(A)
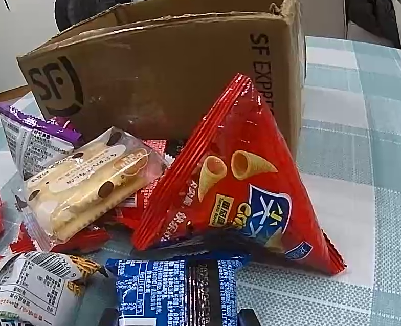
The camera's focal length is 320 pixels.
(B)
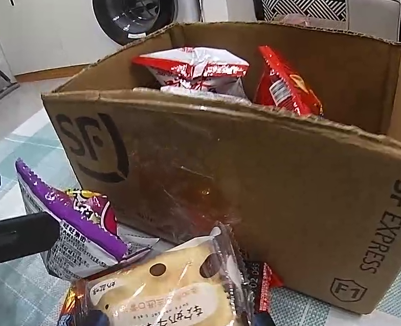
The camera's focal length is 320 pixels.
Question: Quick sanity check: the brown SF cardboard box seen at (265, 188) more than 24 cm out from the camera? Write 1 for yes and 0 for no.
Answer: 0

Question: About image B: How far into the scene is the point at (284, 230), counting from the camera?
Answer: It's roughly 12.8 cm from the lens.

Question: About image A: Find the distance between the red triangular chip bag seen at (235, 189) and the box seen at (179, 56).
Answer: They're about 8.7 cm apart.

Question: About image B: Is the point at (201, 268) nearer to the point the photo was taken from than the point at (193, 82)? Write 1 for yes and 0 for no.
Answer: 1

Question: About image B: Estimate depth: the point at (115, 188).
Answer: About 17.8 cm.

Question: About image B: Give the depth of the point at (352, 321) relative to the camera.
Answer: 13.7 cm from the camera.

